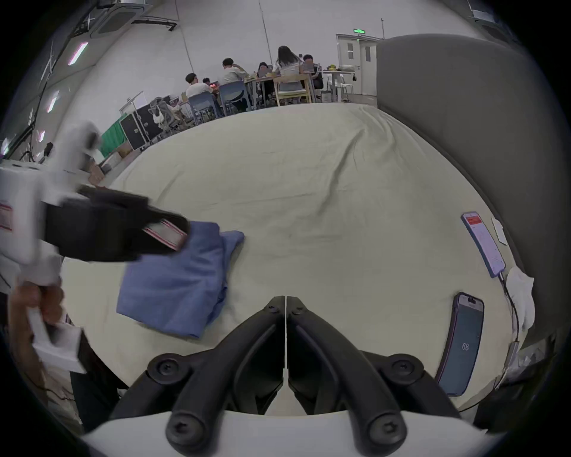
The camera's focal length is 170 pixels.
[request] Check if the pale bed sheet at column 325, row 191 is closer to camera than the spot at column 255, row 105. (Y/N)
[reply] Y
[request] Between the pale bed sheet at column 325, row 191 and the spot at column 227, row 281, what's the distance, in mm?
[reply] 258 mm
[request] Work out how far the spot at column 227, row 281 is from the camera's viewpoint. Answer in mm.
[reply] 249 mm
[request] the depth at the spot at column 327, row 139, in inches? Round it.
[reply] 20 in
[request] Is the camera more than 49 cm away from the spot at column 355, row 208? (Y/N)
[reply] N
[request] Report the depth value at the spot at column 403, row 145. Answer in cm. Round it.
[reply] 46 cm
